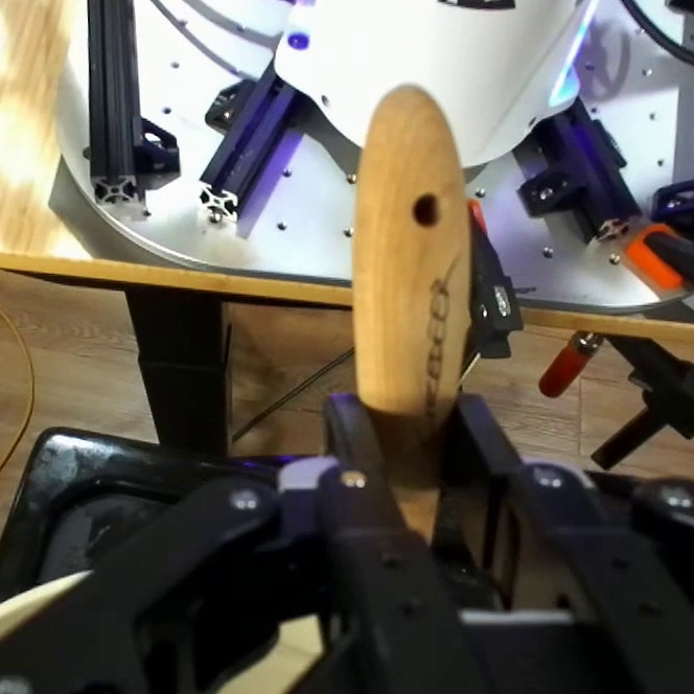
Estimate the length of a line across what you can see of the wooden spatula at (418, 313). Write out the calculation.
True size ~ 2.3 cm
Endpoints: (353, 313), (467, 313)
Size in pixels = 467 - 353 = 114 px
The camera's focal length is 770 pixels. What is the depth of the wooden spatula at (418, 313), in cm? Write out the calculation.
Depth = focal length * true size / size in pixels = 770 * 2.3 / 114 = 15.5 cm
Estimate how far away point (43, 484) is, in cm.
35.9
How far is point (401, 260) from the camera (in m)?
0.152
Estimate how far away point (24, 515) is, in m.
0.352
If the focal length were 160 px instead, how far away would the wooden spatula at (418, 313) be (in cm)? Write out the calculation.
Depth = focal length * true size / size in pixels = 160 * 2.3 / 114 = 3.2 cm
